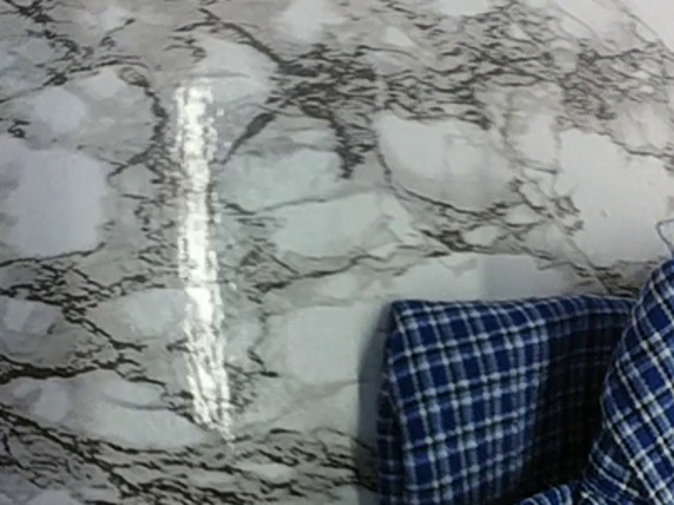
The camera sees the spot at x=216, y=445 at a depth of 4.3 in.
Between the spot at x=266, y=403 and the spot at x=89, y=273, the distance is 1.8 in.
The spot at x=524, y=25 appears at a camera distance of 5.9 in.
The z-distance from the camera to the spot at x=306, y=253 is 4.7 in.
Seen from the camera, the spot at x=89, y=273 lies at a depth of 4.0 in.
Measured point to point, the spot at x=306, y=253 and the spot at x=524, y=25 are 3.7 in apart.
